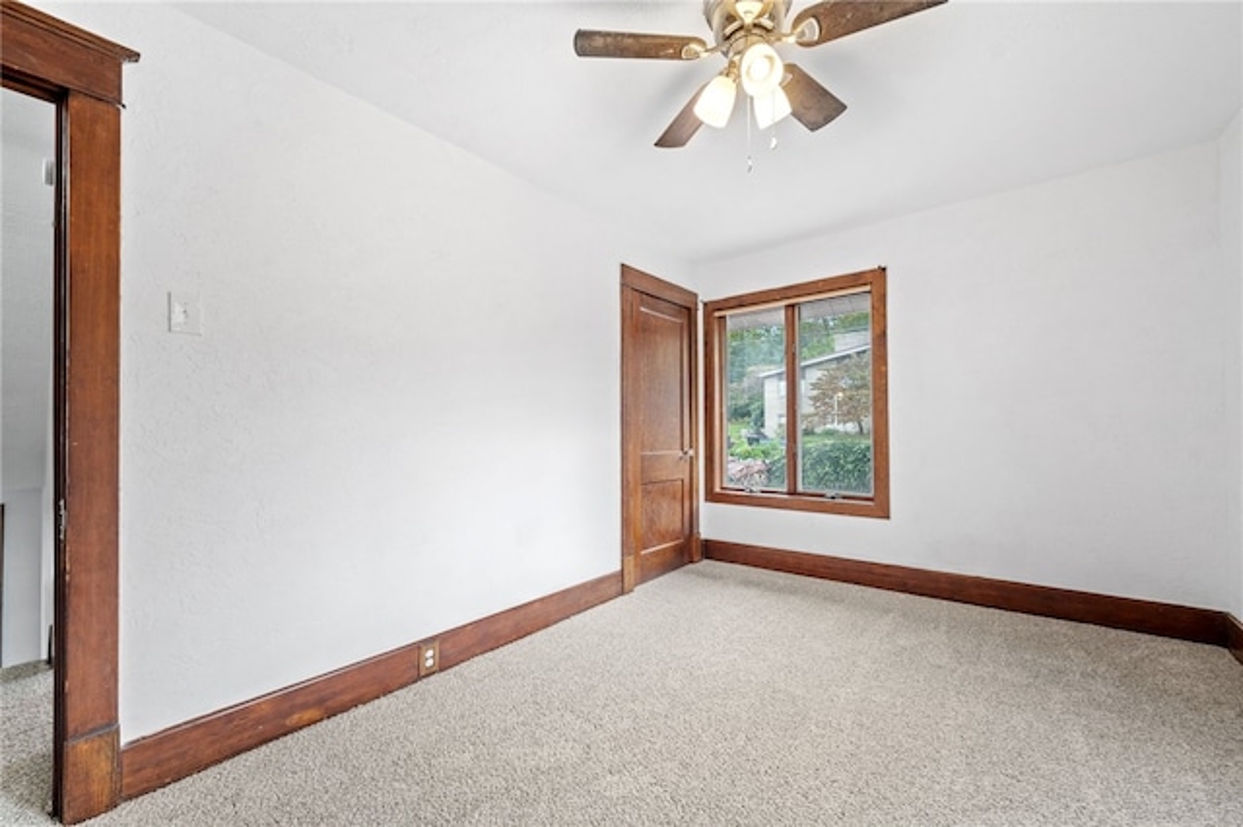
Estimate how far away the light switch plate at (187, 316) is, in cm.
175.6
